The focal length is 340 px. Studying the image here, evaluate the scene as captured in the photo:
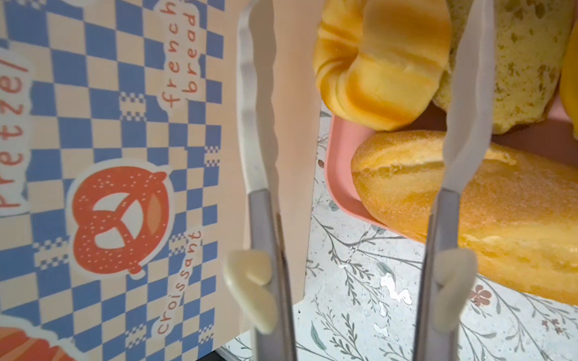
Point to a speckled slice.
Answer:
(517, 2)

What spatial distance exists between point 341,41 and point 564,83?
130mm

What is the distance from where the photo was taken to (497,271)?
0.535 ft

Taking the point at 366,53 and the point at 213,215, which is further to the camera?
the point at 213,215

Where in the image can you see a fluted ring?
[380,43]

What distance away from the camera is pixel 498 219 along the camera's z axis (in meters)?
0.154

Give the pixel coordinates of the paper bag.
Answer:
(35, 130)

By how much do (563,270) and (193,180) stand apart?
0.677 ft

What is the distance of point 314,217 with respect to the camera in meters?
0.307

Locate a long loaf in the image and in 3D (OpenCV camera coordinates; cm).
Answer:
(528, 229), at (11.9, 2.2, 14.6)

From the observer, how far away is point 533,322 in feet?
0.619

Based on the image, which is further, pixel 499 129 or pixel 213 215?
pixel 213 215

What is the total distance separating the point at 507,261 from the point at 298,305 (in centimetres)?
21.4

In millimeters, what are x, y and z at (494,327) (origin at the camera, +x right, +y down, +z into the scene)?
(145, 97, 205)

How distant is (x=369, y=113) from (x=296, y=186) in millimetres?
105

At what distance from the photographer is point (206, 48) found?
0.671 feet

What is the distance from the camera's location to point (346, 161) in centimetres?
27.3

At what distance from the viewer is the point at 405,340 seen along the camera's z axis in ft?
0.828

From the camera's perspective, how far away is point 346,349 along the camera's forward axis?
293 mm

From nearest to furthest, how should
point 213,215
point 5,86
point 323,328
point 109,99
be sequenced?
point 5,86 → point 109,99 → point 213,215 → point 323,328

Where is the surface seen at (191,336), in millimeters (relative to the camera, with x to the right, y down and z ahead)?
(-61, 96, 227)
